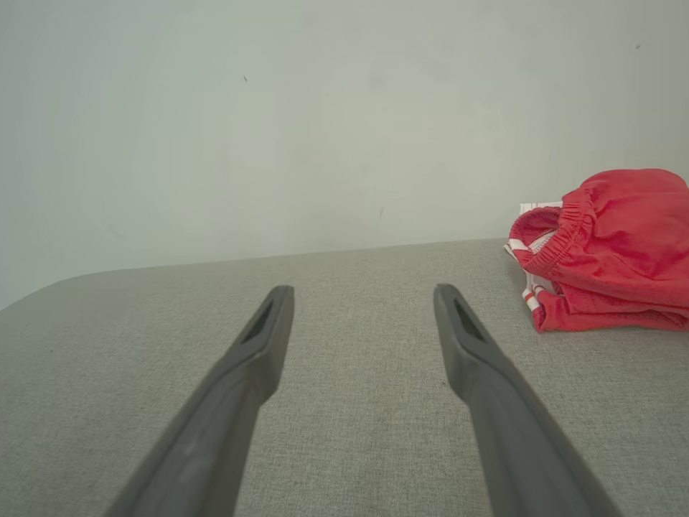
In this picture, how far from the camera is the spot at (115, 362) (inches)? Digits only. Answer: 12.7
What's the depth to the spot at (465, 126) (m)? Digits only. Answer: 0.494
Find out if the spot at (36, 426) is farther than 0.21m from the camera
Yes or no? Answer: Yes.
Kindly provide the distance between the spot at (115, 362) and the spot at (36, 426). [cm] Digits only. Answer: 6.7
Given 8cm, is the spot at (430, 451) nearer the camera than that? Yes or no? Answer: No.
